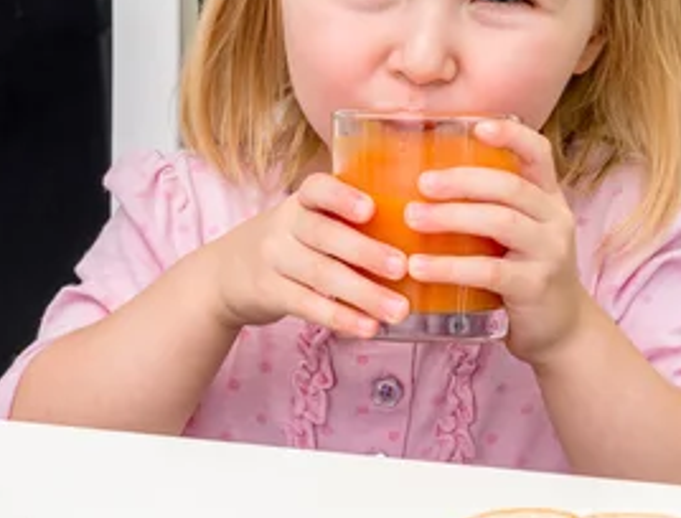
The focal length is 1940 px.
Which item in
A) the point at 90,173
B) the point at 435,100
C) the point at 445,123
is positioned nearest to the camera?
the point at 445,123

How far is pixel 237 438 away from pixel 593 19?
0.35 m

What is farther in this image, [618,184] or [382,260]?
[618,184]

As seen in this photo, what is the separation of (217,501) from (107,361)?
11.1 inches

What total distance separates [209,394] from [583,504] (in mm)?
422

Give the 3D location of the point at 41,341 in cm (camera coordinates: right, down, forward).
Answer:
(-19, 5, 122)

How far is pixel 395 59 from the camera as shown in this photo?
3.46 feet

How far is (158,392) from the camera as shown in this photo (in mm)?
1128

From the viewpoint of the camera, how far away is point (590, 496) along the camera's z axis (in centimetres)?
87

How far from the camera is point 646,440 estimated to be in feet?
3.51

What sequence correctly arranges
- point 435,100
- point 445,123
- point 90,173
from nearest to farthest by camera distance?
point 445,123 → point 435,100 → point 90,173

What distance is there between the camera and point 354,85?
108cm

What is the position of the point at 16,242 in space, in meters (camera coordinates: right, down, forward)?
(-0.33, -0.02, 2.01)

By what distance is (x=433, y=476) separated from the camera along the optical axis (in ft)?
2.91

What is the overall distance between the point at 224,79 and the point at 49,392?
24 centimetres

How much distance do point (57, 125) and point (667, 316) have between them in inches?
36.4

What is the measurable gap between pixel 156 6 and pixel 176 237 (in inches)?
5.9

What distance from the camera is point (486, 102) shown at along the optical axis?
3.48 ft

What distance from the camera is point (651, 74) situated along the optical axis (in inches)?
47.7

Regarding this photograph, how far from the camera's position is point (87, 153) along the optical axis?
194 cm

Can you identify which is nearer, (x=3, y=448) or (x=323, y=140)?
(x=3, y=448)

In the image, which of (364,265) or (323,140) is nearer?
(364,265)

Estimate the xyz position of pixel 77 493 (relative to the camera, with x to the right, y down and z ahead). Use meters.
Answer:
(-0.12, 0.11, 0.88)
